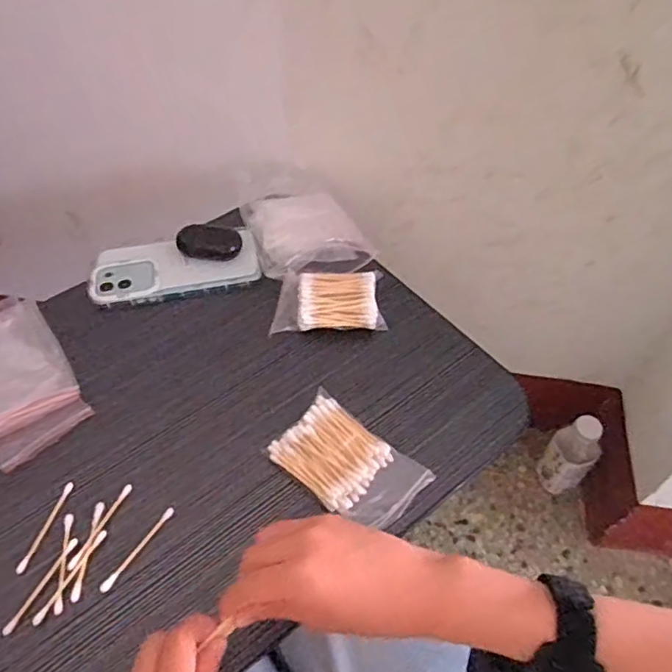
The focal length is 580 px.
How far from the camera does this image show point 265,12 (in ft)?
1.83

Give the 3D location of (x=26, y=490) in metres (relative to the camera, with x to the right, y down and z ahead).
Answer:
(-0.241, 0.120, 0.453)

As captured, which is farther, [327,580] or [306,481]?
[306,481]

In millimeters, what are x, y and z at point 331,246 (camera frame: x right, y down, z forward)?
(-4, -92, 599)

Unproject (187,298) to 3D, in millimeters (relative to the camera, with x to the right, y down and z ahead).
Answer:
(-146, -36, 570)

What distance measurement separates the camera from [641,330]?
0.77m

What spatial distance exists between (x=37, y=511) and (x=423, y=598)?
0.30 meters

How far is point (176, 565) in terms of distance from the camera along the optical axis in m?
0.42

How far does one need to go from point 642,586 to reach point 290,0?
35.90 inches

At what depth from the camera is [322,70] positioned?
588mm

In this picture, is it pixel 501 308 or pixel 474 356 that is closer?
pixel 474 356

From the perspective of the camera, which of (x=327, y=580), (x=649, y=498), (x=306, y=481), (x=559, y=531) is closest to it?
(x=327, y=580)

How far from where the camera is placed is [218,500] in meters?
0.45

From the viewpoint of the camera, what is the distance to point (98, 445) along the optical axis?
477 mm

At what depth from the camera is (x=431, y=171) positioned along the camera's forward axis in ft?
2.20

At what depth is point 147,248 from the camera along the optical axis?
1.954ft

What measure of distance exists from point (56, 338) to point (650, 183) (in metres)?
0.61

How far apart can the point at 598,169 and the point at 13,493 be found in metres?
0.63

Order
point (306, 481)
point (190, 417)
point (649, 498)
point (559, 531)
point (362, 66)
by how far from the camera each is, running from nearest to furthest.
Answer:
1. point (306, 481)
2. point (190, 417)
3. point (362, 66)
4. point (649, 498)
5. point (559, 531)

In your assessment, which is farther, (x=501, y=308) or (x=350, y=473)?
(x=501, y=308)

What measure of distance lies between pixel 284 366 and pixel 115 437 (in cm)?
15.3

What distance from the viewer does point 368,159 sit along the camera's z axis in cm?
66.9

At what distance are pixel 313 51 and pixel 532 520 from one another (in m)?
0.77
